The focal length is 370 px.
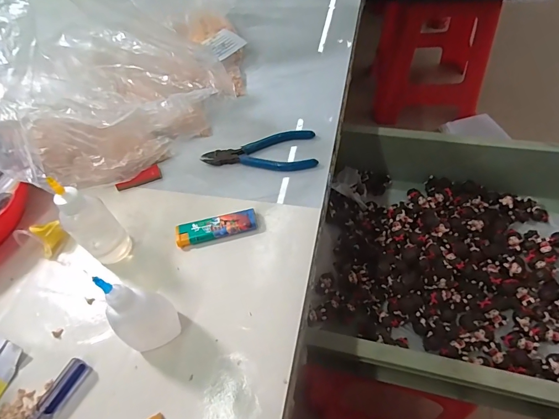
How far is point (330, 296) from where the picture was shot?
0.599 meters

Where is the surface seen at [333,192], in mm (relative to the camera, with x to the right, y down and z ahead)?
(103, -33, 707)

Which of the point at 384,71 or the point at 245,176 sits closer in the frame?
the point at 245,176

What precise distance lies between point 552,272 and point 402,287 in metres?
0.242

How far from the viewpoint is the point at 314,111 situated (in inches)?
17.99

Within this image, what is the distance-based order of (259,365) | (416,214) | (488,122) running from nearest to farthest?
(259,365) < (416,214) < (488,122)

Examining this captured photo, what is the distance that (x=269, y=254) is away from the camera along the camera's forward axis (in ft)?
1.141

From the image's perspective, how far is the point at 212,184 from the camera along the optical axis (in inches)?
15.87

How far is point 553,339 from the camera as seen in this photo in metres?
0.534

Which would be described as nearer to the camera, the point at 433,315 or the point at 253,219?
the point at 253,219

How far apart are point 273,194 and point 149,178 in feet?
0.467

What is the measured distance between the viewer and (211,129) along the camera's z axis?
0.455m

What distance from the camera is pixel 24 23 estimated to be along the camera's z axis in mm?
312

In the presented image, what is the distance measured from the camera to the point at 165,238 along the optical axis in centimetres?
36.7

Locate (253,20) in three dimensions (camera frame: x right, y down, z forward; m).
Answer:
(-0.041, -0.303, 0.596)

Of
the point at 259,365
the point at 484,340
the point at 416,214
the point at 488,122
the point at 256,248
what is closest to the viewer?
the point at 259,365

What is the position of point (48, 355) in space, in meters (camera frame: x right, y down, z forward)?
(-0.194, 0.123, 0.313)

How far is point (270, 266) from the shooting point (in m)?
0.342

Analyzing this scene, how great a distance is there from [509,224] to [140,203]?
607 mm

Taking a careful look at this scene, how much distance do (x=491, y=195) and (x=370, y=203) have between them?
225mm

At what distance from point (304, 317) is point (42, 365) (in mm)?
220

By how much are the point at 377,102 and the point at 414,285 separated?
1172 mm

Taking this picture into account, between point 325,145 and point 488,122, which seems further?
point 488,122
